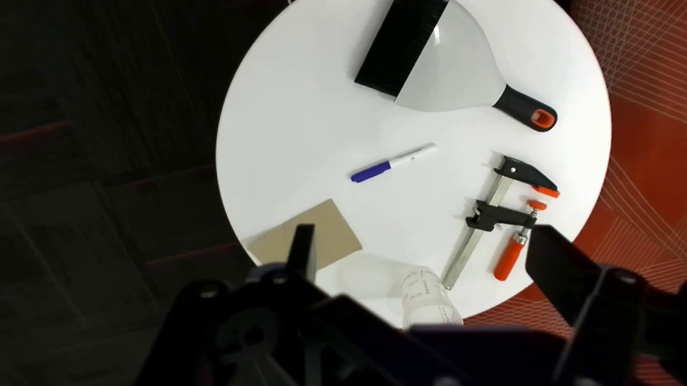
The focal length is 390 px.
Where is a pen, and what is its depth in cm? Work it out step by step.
Pixel: (409, 156)
Edge pixels: (351, 180), (436, 145)
Size in the image = sqrt((436 - 351)**2 + (180 - 145)**2) = 92 px
Physical size ~ 13.7 cm
Distance = focal length * physical size / size in the image = 390 * 13.7 / 92 = 58.1 cm
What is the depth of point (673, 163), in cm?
69.3
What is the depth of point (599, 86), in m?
0.560
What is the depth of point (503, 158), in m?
0.604
